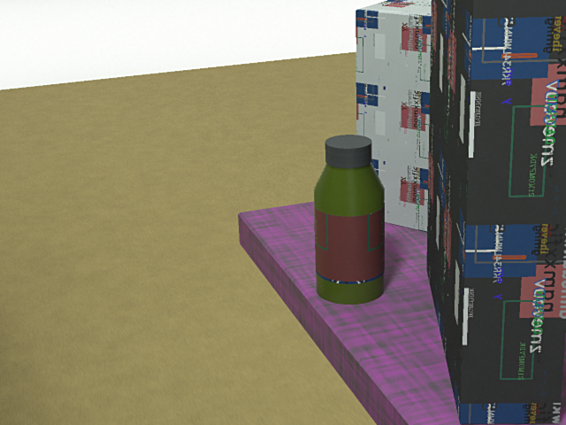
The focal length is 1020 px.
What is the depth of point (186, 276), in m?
2.708
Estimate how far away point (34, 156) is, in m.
3.740
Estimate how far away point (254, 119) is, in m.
4.087
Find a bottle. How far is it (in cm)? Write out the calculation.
Pixel: (349, 223)
Endpoints: (349, 135), (349, 304)
Apparent size = 304 − 135 = 169 px
Physical size ≈ 11.1 cm
Distance from the camera = focal length × physical size ÷ apparent size = 1020 × 11.1 ÷ 169 = 67.0 cm
